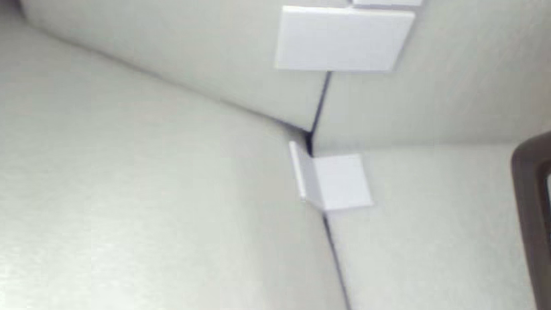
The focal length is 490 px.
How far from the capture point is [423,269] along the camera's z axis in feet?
1.867

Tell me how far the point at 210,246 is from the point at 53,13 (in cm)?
23.4

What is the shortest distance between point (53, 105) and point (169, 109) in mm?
113

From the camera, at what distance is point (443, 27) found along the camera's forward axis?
1.648 ft

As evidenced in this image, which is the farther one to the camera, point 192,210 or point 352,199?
point 352,199

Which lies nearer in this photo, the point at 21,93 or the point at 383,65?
the point at 21,93

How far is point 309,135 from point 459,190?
20.5cm

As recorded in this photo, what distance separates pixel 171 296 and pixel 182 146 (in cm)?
15.4

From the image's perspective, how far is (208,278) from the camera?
15.51 inches

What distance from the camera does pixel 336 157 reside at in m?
0.640

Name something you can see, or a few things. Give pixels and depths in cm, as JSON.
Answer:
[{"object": "toaster", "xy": [529, 211], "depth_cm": 49.9}]

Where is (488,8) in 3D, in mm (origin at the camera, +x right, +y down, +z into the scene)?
(203, -139, 489)

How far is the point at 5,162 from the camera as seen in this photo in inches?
13.57

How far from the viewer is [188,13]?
0.457 meters

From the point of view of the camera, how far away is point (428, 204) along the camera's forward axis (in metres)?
0.620

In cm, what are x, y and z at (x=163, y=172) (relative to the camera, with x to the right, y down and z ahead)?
(-9.6, 1.5, 43.2)

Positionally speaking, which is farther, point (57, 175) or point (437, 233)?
point (437, 233)

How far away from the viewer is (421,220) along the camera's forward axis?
1.988 ft
